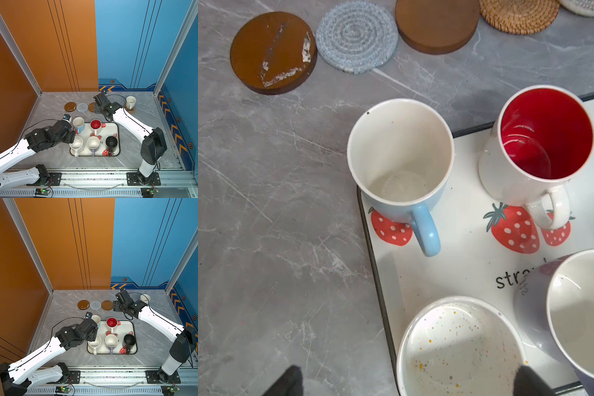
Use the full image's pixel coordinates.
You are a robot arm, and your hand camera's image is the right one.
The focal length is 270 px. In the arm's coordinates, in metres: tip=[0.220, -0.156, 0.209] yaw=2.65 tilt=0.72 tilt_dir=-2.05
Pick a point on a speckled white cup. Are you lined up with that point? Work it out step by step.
Speckled white cup: pixel (459, 351)
Where the gripper would land if lowered straight down: (408, 345)
Error right in the picture: about 0.049 m
Error up in the picture: about -0.016 m
Picture right, in the arm's axes = (cos(yaw), sin(yaw)) = (cos(2.65), sin(2.65)) = (-0.882, 0.472)
Picture up, in the arm's axes = (-sin(yaw), cos(yaw)) = (-0.472, -0.882)
Move = error right * picture right + error up * picture up = 0.049 * (-0.882, 0.472) + (-0.016) * (-0.472, -0.882) = (-0.036, 0.037) m
Target = tip + move = (0.220, -0.156) + (-0.036, 0.037) = (0.184, -0.119) m
Length of the move = sqrt((-0.036)^2 + 0.037^2) = 0.052 m
Lined up (within 0.02 m)? 0.052 >= 0.02, so no
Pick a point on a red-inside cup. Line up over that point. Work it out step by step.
Red-inside cup: pixel (546, 131)
Where the gripper would land if lowered straight down: (408, 345)
Error right in the picture: about 0.142 m
Error up in the picture: about 0.185 m
Picture right, in the arm's axes = (cos(yaw), sin(yaw)) = (cos(2.65), sin(2.65)) = (-0.882, 0.472)
Picture up, in the arm's axes = (-sin(yaw), cos(yaw)) = (-0.472, -0.882)
Move = error right * picture right + error up * picture up = 0.142 * (-0.882, 0.472) + 0.185 * (-0.472, -0.882) = (-0.213, -0.096) m
Target = tip + move = (0.220, -0.156) + (-0.213, -0.096) = (0.007, -0.252) m
Length of the move = sqrt((-0.213)^2 + (-0.096)^2) = 0.234 m
Lined up before moving (within 0.02 m)? 0.234 >= 0.02, so no
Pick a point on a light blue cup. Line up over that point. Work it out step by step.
Light blue cup: pixel (400, 152)
Where the gripper would land if lowered straight down: (408, 345)
Error right in the picture: about -0.008 m
Error up in the picture: about 0.166 m
Picture right, in the arm's axes = (cos(yaw), sin(yaw)) = (cos(2.65), sin(2.65)) = (-0.882, 0.472)
Picture up, in the arm's axes = (-sin(yaw), cos(yaw)) = (-0.472, -0.882)
Move = error right * picture right + error up * picture up = -0.008 * (-0.882, 0.472) + 0.166 * (-0.472, -0.882) = (-0.071, -0.150) m
Target = tip + move = (0.220, -0.156) + (-0.071, -0.150) = (0.149, -0.306) m
Length of the move = sqrt((-0.071)^2 + (-0.150)^2) = 0.166 m
Lined up before moving (within 0.02 m)? 0.166 >= 0.02, so no
